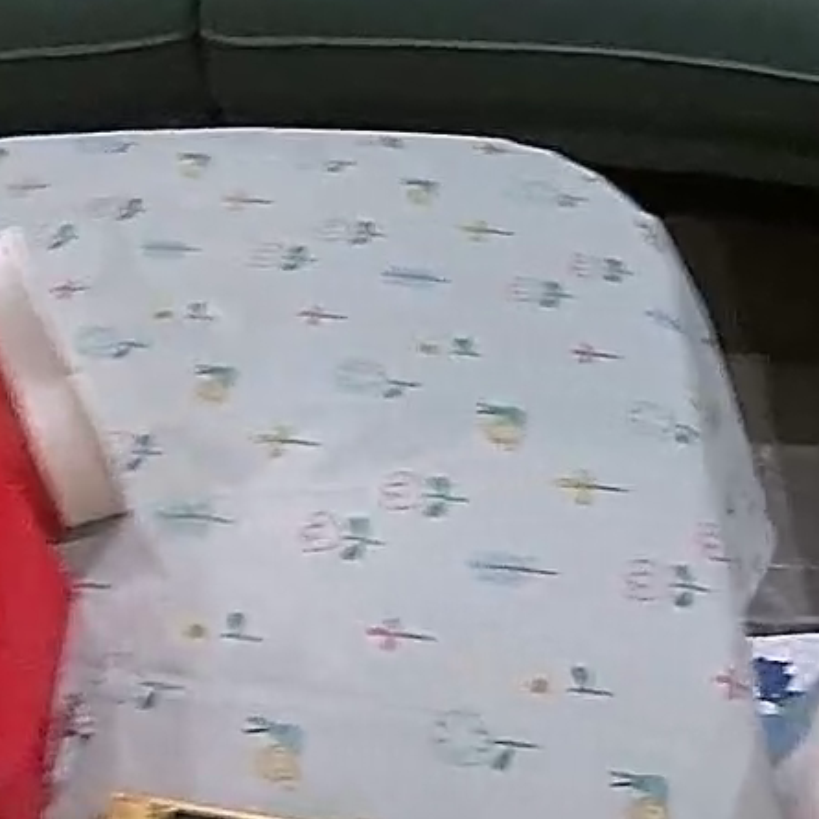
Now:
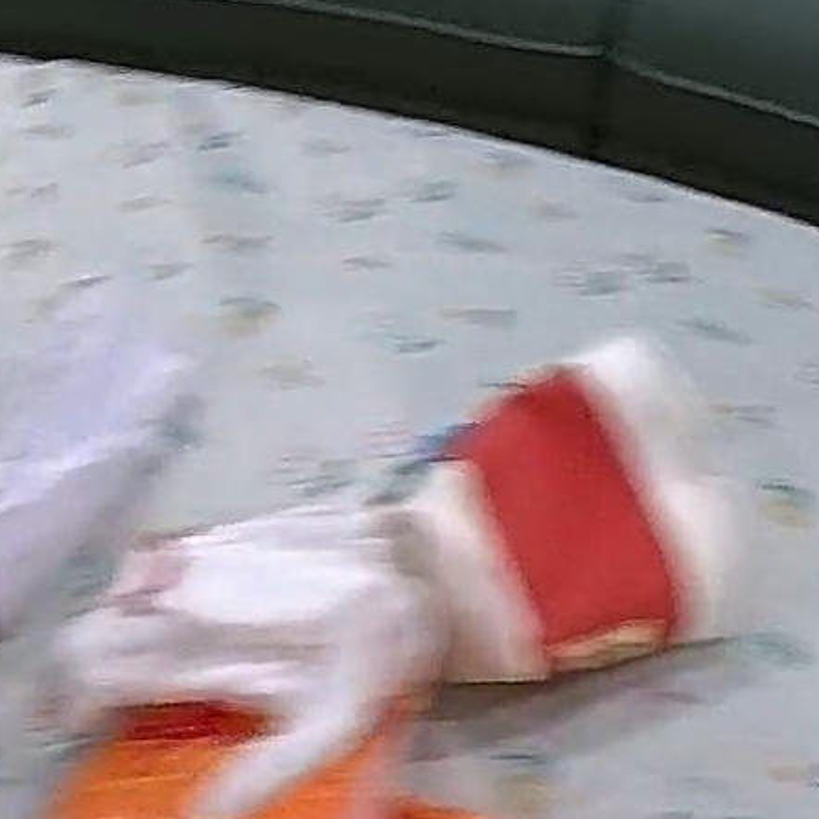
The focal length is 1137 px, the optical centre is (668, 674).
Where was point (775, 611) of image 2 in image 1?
[198, 482]
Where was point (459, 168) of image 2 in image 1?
out of view
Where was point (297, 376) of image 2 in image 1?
out of view
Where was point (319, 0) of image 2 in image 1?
out of view
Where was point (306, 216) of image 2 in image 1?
out of view
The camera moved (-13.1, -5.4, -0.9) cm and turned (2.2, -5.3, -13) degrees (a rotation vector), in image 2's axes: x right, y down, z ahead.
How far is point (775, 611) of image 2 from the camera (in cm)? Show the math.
Match in image 1: (198, 482)
Lens distortion: too large to triangulate
Estimated depth ≈ 34.3 cm
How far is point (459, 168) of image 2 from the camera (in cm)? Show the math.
Match in image 1: out of view, so can't triangulate
Estimated depth ≈ 42.1 cm
